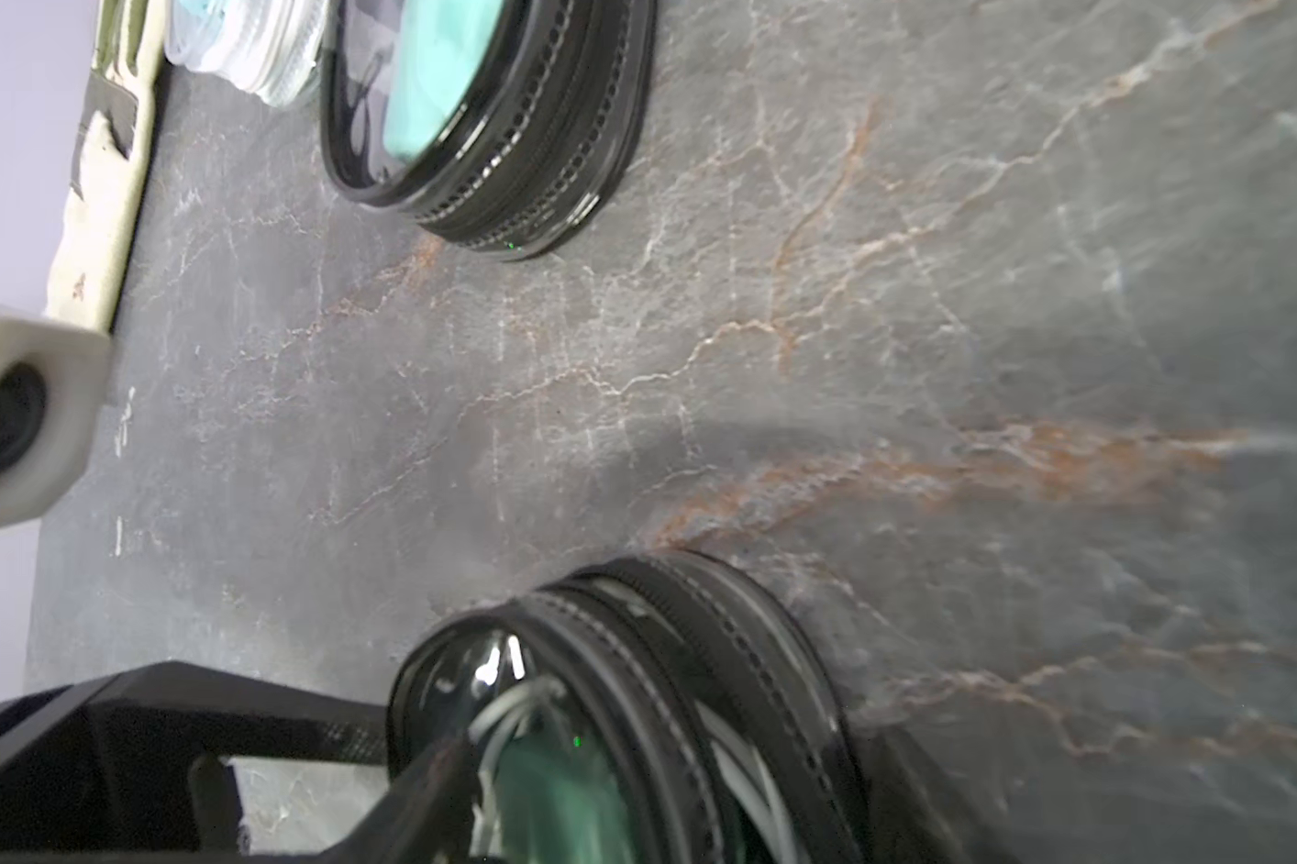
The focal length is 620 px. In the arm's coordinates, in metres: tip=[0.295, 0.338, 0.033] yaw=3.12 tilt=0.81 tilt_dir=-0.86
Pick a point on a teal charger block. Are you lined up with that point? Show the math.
Teal charger block: at (572, 837)
Spot straight below the gripper: (669, 772)
Gap right in the picture ≈ -0.011 m
Gap up in the picture ≈ -0.008 m
Picture right, in the arm's axes = (cos(yaw), sin(yaw)) = (cos(3.12), sin(3.12)) = (-1.000, 0.022)
Picture up, in the arm's axes = (-sin(yaw), cos(yaw)) = (-0.022, -1.000)
Move = gap right × picture right + gap up × picture up = -0.011 × (-1.000, 0.022) + (-0.008) × (-0.022, -1.000) = (0.011, 0.008) m
Target = tip + move = (0.295, 0.338) + (0.011, 0.008) = (0.306, 0.346) m
Length of the move = √(0.011² + 0.008²) = 0.014 m
Lined up (within 0.02 m)? 0.014 < 0.02, so yes
